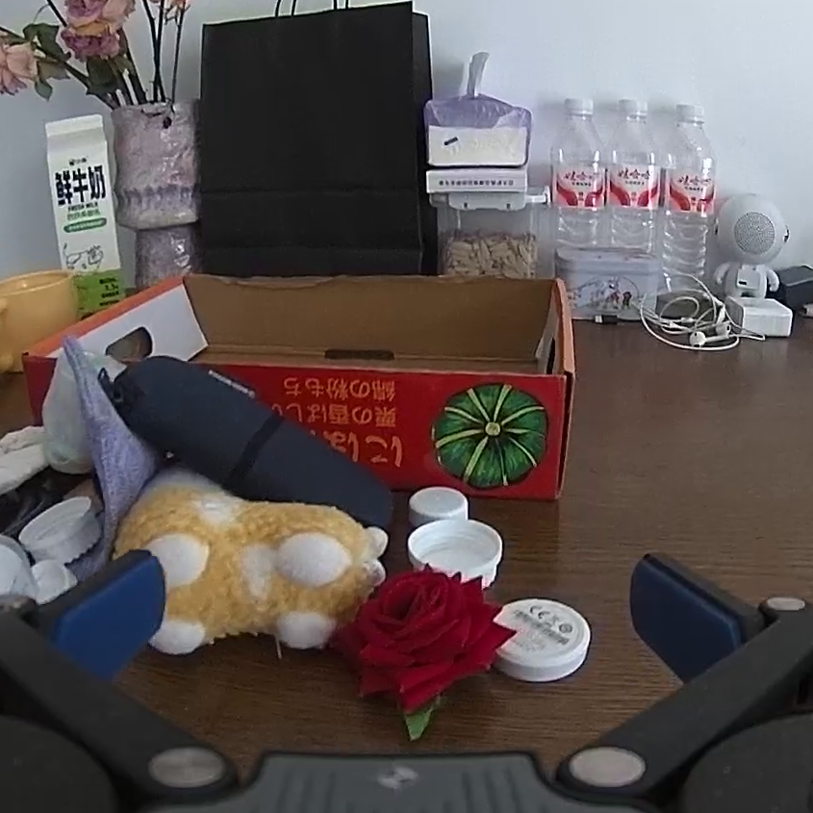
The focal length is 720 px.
[request] Looking at the gripper camera image, is the red fabric rose at pixel (x=427, y=629) narrower than 0.1 m? (Y/N)
[reply] Y
[request] From the red fabric rose at pixel (x=427, y=629), in which camera directions and by how much does the yellow plush toy at pixel (x=283, y=569) lie? Left/right, up/down, forward/back please. Use meters. No need to be exact.
[reply] 0.05 left, 0.02 up, 0.01 forward
[request] To reach the red cardboard box at pixel (x=427, y=377), which vertical direction in the picture must the red fabric rose at pixel (x=427, y=629) travel?
[reply] up
[request] Toward the red cardboard box at pixel (x=427, y=377): does the red fabric rose at pixel (x=427, y=629) go closer to the camera or farther from the camera?
[reply] farther
[request] Given that the red cardboard box at pixel (x=427, y=377) won't move, must the yellow plush toy at pixel (x=283, y=569) go left or right to reach it?
[reply] right
